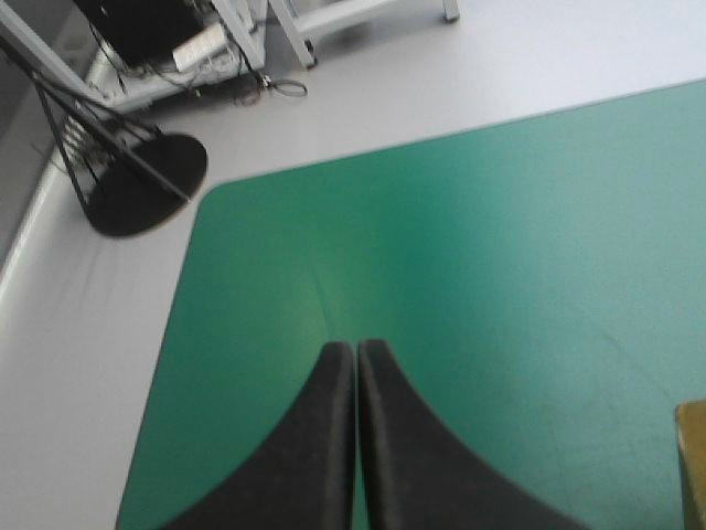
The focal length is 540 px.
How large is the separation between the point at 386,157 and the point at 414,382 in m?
0.259

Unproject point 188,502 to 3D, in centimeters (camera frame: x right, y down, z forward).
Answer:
(-13.1, 21.7, 45.1)

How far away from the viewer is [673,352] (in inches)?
15.39

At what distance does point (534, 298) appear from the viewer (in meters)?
0.449

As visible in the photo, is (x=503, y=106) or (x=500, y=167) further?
(x=503, y=106)

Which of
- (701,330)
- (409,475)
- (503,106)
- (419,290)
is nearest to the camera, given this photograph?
(409,475)

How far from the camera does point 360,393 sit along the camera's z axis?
0.098 meters

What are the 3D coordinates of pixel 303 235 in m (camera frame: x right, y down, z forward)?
(-0.048, -0.002, 0.577)

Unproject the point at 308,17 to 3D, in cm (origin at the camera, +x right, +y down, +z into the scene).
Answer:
(-10.9, -59.7, 148.5)

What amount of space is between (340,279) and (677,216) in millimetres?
292

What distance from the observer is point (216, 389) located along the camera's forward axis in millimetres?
504

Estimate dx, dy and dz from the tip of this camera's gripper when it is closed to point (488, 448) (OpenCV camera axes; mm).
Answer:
(99, 121, 276)

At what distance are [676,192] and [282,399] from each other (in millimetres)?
376

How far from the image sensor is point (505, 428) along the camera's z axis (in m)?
0.400

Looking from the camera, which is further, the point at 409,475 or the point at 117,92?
the point at 117,92

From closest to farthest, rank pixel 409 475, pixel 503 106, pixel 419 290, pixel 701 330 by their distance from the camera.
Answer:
pixel 409 475 → pixel 701 330 → pixel 419 290 → pixel 503 106

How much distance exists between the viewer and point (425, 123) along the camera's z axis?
132.3cm

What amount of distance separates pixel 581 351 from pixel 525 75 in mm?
1029

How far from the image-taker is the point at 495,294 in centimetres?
46.3

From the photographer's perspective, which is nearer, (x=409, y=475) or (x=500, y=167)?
(x=409, y=475)

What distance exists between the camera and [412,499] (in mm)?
63

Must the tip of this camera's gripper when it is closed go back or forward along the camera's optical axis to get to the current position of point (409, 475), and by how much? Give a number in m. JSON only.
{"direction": "back", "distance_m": 0.051}

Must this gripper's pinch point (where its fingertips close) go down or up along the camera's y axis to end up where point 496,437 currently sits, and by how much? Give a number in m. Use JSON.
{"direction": "down", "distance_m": 0.114}

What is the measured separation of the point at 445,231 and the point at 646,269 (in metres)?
0.169

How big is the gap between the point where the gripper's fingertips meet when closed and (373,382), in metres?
0.025

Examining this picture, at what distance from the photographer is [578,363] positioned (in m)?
0.408

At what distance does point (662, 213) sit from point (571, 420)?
19.1 cm
